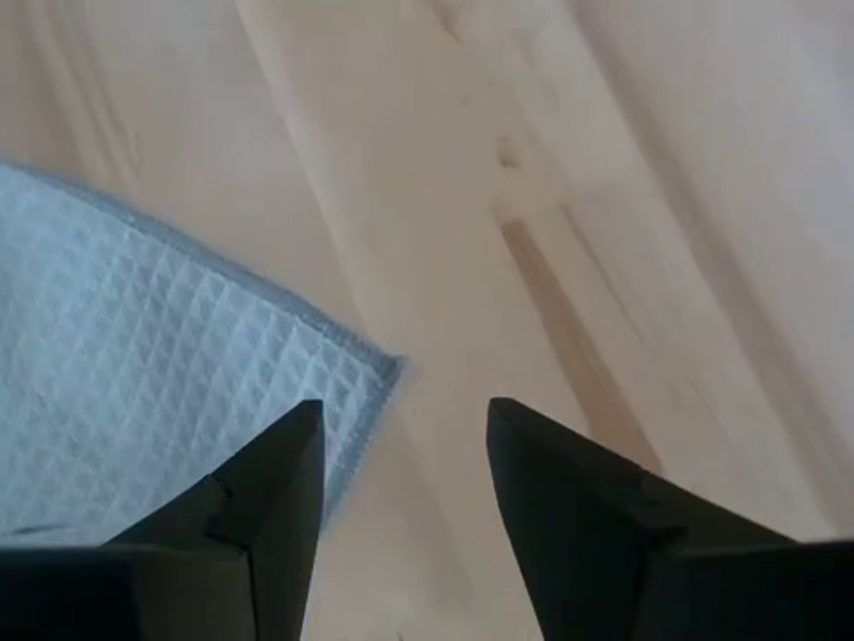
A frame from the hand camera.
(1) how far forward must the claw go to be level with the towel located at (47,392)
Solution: 5.3cm
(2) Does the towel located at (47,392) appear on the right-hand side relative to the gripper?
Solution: nope
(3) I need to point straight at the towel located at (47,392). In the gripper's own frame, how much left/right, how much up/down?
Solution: 9.9cm left / 2.1cm down
